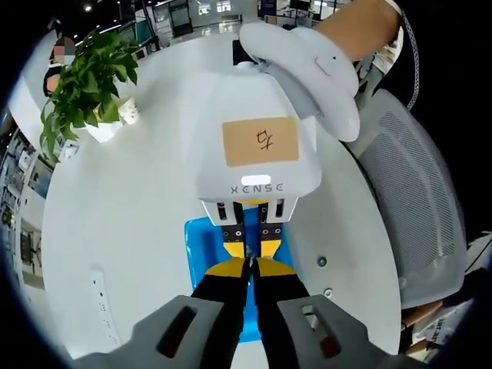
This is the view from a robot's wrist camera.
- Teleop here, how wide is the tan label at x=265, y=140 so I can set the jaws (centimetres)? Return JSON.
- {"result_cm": 1.4}
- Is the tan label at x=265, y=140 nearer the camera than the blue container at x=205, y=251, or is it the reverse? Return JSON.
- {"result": "tan label"}
